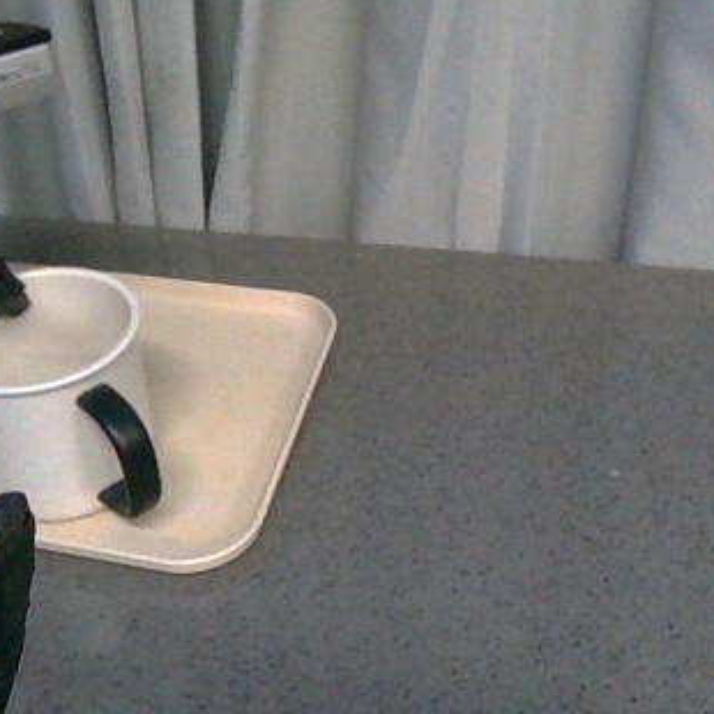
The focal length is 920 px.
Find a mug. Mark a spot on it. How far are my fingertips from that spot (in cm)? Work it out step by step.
Where the fingertips would meet: at (411, 525), depth: about 10.0 cm
Mug: at (24, 429), depth: about 39.0 cm
Forward = object depth - fingertip depth = 39.0 - 10.0 = 29.0 cm
Right of the fingertips: about -14.2 cm
Down from the fingertips: about 2.4 cm
Distance = sqrt(forward^2 + right^2 + down^2) = sqrt(29.0^2 + (-14.2)^2 + 2.4^2) = 32.4 cm
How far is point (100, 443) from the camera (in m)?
0.405
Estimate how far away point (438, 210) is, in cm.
63.2
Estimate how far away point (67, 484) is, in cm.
41.4
